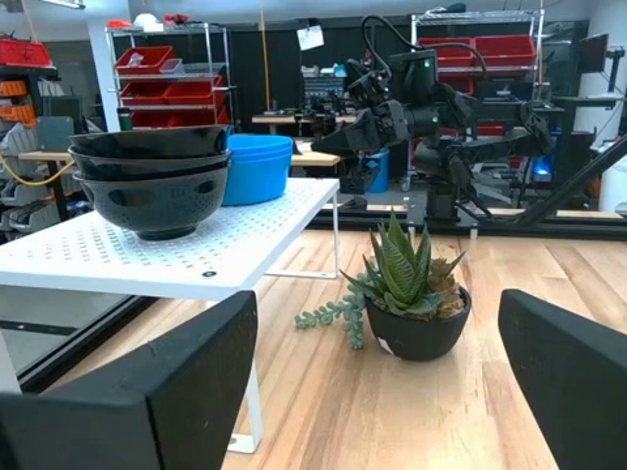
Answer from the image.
Measured at the fingertips, my distance to the bowl at [156, 208] is 24.8 centimeters.
The gap from the gripper tips to the small potted green plant is around 27.1 centimeters.
